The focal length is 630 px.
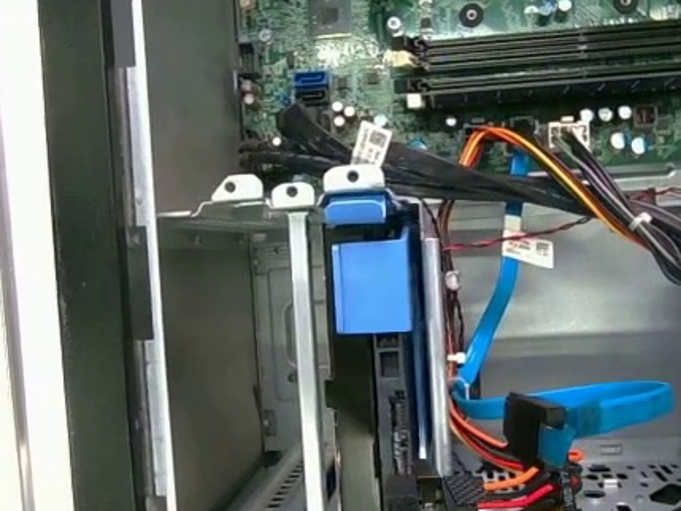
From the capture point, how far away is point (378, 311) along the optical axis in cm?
18.0

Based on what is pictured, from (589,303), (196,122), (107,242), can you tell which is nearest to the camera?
(107,242)

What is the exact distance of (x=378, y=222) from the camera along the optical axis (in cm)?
18.2

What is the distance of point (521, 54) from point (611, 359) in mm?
162

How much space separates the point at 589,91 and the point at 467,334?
0.444 ft

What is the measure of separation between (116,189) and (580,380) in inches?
9.81

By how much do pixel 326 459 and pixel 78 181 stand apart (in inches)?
4.15

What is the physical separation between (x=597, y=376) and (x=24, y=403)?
323mm

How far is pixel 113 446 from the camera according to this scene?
0.578 feet

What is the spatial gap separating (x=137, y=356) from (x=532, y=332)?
0.705 ft

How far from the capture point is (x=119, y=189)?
7.01 inches

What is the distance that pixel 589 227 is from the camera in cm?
31.9

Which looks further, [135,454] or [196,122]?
[196,122]

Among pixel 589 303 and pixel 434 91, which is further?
pixel 589 303

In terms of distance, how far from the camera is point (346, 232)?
0.604ft

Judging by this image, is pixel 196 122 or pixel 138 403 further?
pixel 196 122

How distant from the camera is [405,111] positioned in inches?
12.42

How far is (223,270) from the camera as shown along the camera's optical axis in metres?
0.30

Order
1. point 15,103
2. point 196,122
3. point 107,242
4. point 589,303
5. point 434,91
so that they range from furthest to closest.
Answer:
point 15,103 > point 589,303 > point 434,91 > point 196,122 > point 107,242

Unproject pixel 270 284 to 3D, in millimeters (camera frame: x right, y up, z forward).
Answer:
(-37, -16, 344)

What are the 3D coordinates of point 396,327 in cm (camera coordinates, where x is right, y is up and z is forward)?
(1.6, -2.1, 17.9)

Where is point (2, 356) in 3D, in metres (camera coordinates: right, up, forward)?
(-0.196, -0.059, 0.379)

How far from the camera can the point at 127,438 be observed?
17.6cm
